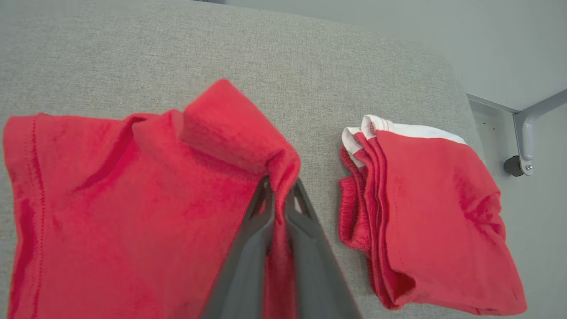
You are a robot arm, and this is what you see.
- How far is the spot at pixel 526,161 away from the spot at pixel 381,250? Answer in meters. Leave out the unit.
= 0.835
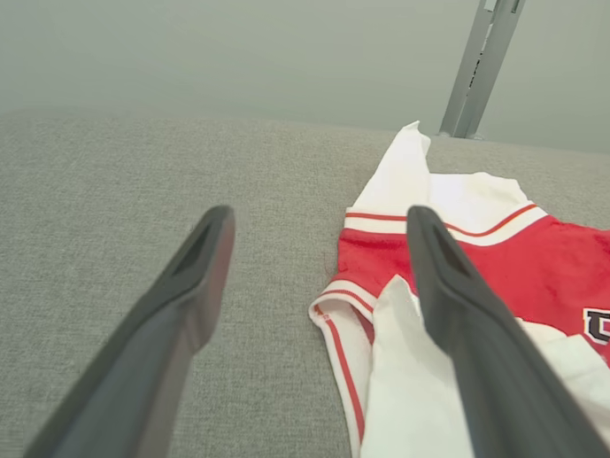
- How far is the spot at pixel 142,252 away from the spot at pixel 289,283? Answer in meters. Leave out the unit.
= 0.092
